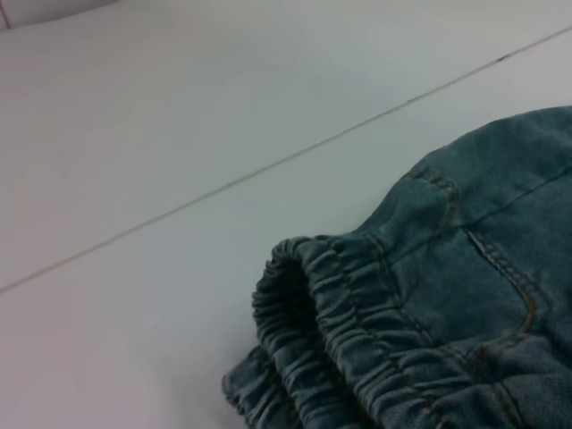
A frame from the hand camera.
What's the z-distance of the point at (x=375, y=149) from the camera?
A: 202 millimetres B: 407 millimetres C: 821 millimetres D: 100 millimetres
-> B: 407 millimetres
Can you tell how far the point at (x=204, y=384) is from the camera?
A: 130 millimetres B: 184 millimetres C: 366 millimetres D: 260 millimetres
-> D: 260 millimetres
Tell me the distance from the camera to the point at (x=323, y=81).
A: 256 millimetres B: 364 millimetres C: 518 millimetres
-> C: 518 millimetres
what depth is the point at (x=263, y=333) at
A: 783 millimetres B: 258 millimetres C: 450 millimetres D: 148 millimetres
-> B: 258 millimetres
What distance is the point at (x=363, y=214) from the camera at?
A: 714 millimetres B: 347 millimetres C: 1469 millimetres
-> B: 347 millimetres
Say the depth of the point at (x=298, y=255).
A: 261 millimetres B: 153 millimetres C: 90 millimetres
-> A: 261 millimetres
